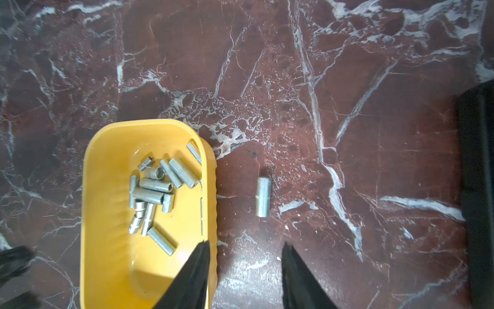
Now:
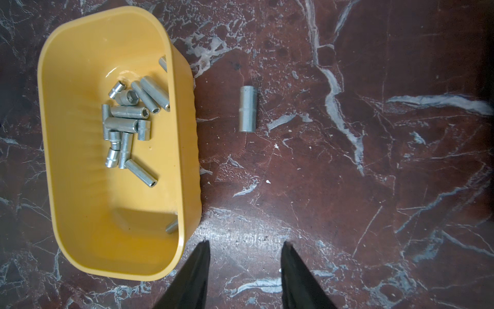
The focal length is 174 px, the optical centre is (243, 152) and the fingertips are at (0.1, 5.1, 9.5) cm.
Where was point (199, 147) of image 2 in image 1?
[217, 221]
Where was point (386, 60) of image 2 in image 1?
[378, 166]
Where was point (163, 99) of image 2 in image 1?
[188, 179]
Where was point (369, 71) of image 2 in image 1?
[365, 173]
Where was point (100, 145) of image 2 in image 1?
[125, 211]
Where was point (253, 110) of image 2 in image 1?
[267, 198]
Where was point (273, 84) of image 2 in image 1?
[284, 174]
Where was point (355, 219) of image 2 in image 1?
[356, 300]
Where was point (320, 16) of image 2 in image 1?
[324, 124]
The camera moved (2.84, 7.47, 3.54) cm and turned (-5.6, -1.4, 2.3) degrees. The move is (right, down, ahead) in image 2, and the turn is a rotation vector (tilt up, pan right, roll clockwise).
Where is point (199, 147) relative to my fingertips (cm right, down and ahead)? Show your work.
In image 1: (217, 221)
Lens distortion: small, but non-square pixels can throw off triangulation
Depth ≈ 22.3 cm
Right of the camera = (x - centre x) * depth / focal length = (199 - 243) * 22.3 / 174 = -5.6 cm
Down from the camera = (y - centre y) * depth / focal length = (147 - 152) * 22.3 / 174 = -0.6 cm
From the fingertips = (right, down, depth) - fingertips = (-5.6, -0.6, 22.3) - (0.1, 5.1, 9.5) = (-5.7, -5.7, 12.8) cm
Between the fingers? no
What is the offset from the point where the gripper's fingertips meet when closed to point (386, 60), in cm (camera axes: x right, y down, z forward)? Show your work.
In image 1: (378, 166)
Lens distortion: small, but non-square pixels can throw off triangulation
Depth ≈ 17.5 cm
Right of the camera ≈ 14.5 cm
Down from the camera ≈ -8.6 cm
From the fingertips = (right, down, depth) - fingertips = (14.5, -8.6, 17.5) - (0.1, 5.1, 9.5) = (14.4, -13.7, 8.0) cm
Between the fingers? no
